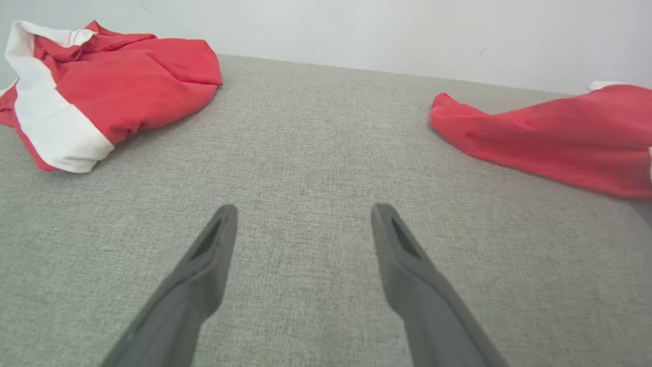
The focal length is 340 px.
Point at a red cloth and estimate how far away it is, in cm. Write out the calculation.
Position in the image: (577, 140)
Endpoints: (573, 185), (589, 93)
Size in the image = √((589 - 573)² + (185 - 93)²) = 93 px
Real size ≈ 6.6 cm
Depth = focal length · real size / size in the image = 340 · 6.6 / 93 = 24.1 cm
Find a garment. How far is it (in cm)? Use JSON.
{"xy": [109, 84], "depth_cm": 25.5}
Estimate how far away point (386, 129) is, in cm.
29.0
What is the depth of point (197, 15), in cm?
58.3
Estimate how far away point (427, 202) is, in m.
0.225
